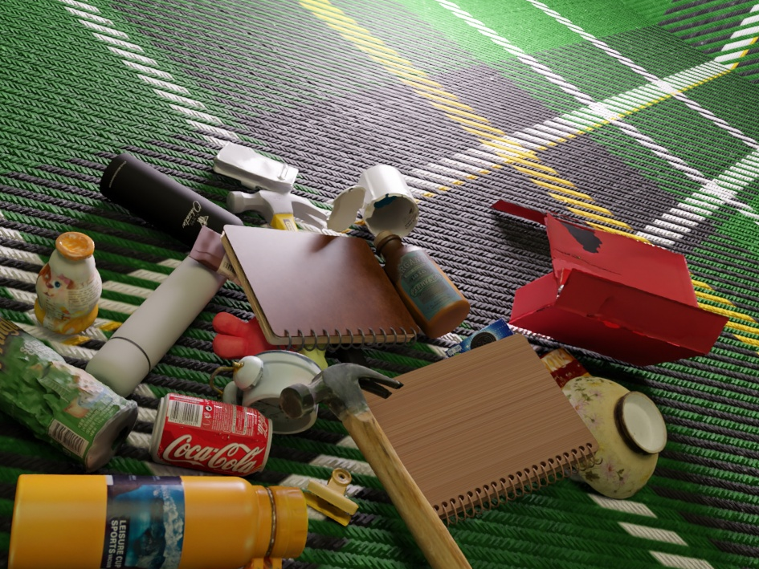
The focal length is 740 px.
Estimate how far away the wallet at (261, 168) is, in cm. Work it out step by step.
Edge pixels: (217, 154), (292, 187)
Physical span across the view ≈ 11.7 cm
Span in the image = √((292 - 217)² + (187 - 154)²) = 82 px
Distance from the camera = focal length × physical span / span in the image = 740 × 11.7 / 82 = 105.6 cm
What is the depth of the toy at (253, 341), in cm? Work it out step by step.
Edge pixels: (212, 341), (324, 352)
Physical span across the view ≈ 12.3 cm
Span in the image = √((324 - 212)² + (352 - 341)²) = 113 px
Distance from the camera = focal length × physical span / span in the image = 740 × 12.3 / 113 = 80.5 cm
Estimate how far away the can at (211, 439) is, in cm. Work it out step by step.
Edge pixels: (153, 425), (270, 446)
Physical span across the view ≈ 11.0 cm
Span in the image = √((270 - 153)² + (446 - 425)²) = 119 px
Distance from the camera = focal length × physical span / span in the image = 740 × 11.0 / 119 = 68.4 cm
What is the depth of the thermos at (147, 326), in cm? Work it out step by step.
Edge pixels: (204, 265), (104, 384)
Physical span across the view ≈ 16.4 cm
Span in the image = √((204 - 104)² + (384 - 265)²) = 155 px
Distance from the camera = focal length × physical span / span in the image = 740 × 16.4 / 155 = 78.3 cm
